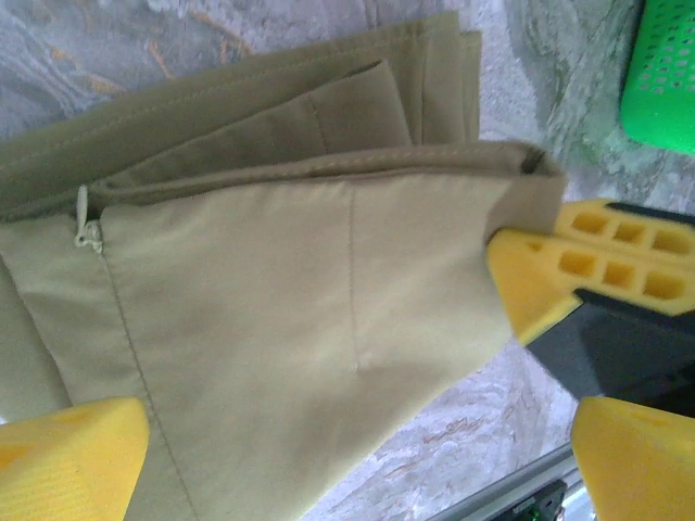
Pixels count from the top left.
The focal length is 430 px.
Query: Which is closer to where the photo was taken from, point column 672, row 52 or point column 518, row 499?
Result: point column 672, row 52
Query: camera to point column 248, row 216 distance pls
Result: roughly 13.5 centimetres
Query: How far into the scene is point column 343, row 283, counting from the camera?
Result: roughly 16.0 centimetres
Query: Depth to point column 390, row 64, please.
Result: roughly 19.8 centimetres
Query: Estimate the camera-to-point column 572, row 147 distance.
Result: roughly 33.7 centimetres
